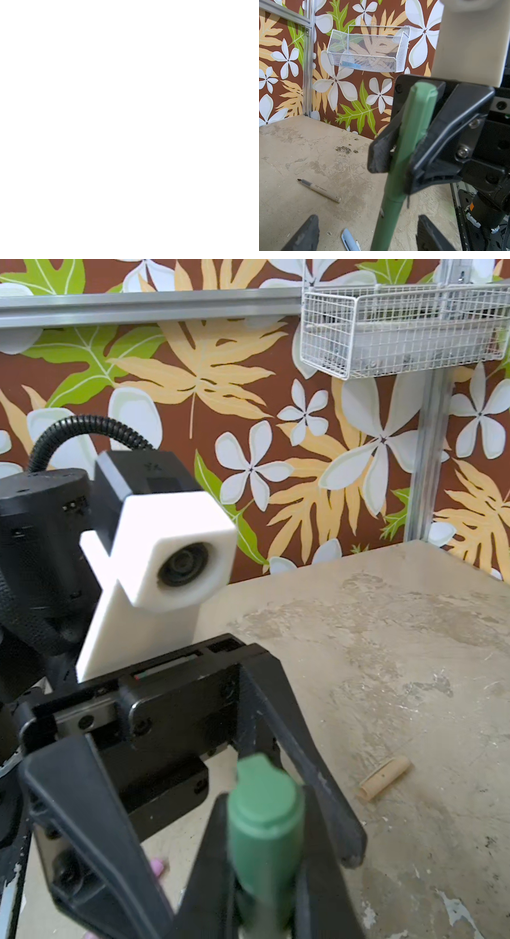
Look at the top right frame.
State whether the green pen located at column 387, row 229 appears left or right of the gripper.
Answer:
right
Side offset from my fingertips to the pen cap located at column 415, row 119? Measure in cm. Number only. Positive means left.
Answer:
-2.2
